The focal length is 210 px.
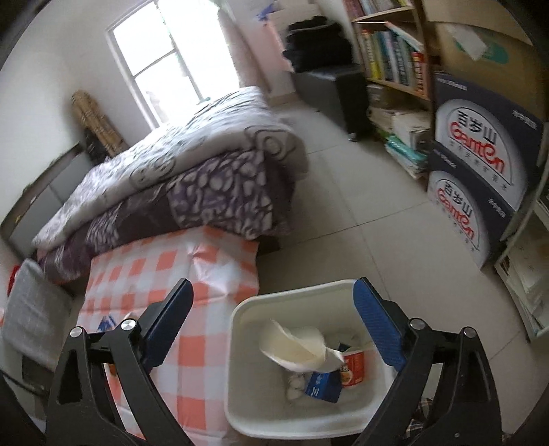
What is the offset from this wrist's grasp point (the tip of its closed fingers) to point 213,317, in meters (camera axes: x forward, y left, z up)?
(0.194, 0.105, -0.122)

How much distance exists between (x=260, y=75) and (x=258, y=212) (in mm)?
2092

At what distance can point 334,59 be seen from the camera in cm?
116.7

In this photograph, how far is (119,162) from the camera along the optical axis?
1419 millimetres

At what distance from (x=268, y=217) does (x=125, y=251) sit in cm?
48.0

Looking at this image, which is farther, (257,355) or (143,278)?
(143,278)

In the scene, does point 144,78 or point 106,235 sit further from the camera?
point 144,78

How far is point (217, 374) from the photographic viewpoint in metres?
0.25

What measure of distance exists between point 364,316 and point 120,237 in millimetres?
755

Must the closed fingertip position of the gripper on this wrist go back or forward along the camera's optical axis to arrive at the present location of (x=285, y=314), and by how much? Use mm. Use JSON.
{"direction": "forward", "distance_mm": 203}

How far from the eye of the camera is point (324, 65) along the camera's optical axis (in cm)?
120.2

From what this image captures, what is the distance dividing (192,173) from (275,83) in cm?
207.9

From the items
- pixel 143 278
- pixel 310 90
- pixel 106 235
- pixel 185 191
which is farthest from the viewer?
pixel 310 90

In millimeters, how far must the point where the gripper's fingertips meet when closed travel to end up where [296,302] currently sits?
208

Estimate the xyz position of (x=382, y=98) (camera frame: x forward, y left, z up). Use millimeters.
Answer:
(735, -482, 565)

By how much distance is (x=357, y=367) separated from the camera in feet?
1.15

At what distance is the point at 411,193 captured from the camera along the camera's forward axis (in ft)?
2.28

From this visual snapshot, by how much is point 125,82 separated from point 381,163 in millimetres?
2884

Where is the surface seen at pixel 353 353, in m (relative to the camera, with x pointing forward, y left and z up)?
(0.368, -0.168, -0.274)

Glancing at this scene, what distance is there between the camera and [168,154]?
59.3 centimetres

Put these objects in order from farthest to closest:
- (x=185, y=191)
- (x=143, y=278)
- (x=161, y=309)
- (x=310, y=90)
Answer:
(x=310, y=90) → (x=185, y=191) → (x=143, y=278) → (x=161, y=309)

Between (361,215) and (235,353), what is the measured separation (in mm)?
616

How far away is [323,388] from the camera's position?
13.27 inches

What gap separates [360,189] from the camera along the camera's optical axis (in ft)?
2.64

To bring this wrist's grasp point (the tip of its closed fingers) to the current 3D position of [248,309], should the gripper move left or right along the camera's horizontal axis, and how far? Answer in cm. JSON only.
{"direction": "left", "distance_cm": 4.4}

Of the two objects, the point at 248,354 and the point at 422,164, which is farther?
the point at 422,164

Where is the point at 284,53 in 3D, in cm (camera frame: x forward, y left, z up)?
(129.6, -7.6, 138.2)
